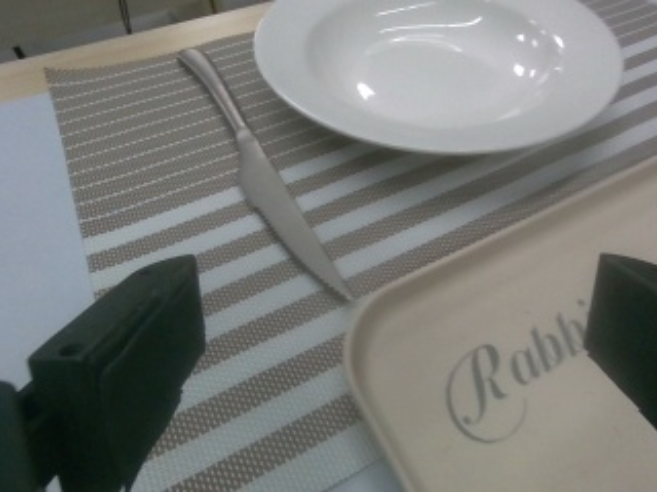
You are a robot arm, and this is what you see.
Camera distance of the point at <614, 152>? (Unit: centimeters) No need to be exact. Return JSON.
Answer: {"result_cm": 24}
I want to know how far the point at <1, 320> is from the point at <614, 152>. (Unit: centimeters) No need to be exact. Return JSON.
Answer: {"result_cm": 31}
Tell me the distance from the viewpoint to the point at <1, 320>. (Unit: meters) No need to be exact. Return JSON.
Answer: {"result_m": 0.19}
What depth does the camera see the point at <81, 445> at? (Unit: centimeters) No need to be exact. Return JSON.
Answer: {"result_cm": 6}
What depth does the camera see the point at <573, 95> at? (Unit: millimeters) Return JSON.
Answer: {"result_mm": 229}
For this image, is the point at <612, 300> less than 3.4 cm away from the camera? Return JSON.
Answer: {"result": false}
